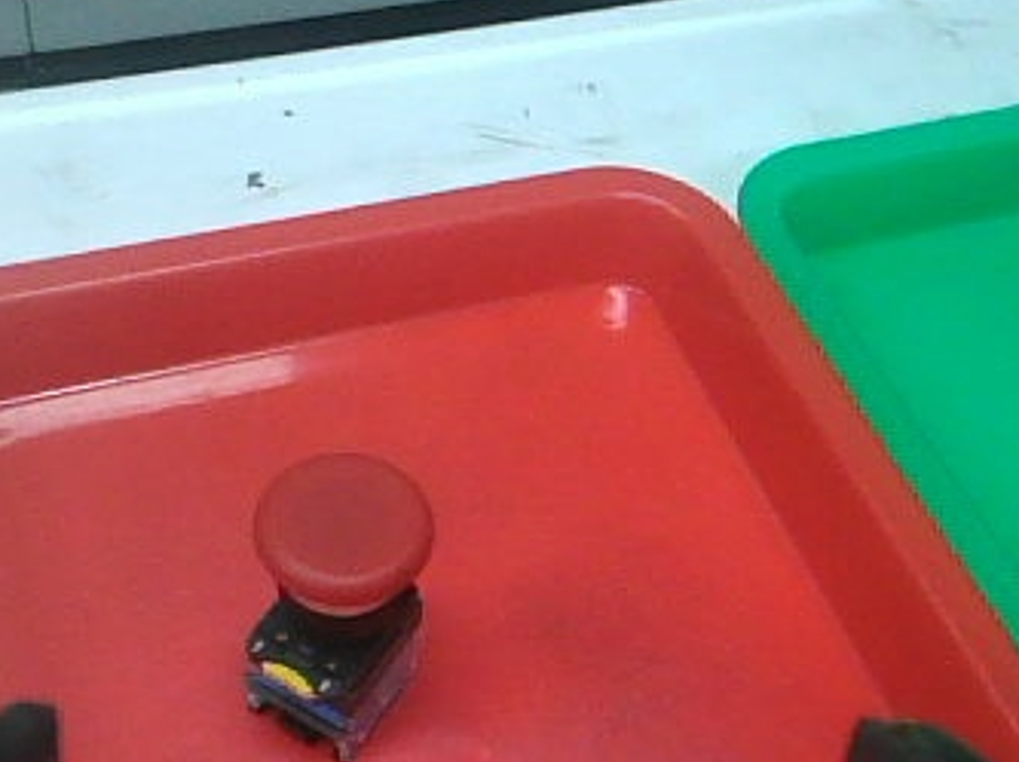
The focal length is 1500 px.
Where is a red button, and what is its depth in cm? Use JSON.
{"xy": [341, 524], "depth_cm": 31.8}
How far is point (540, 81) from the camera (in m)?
0.54
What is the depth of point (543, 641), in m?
0.39
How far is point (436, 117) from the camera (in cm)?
52.3
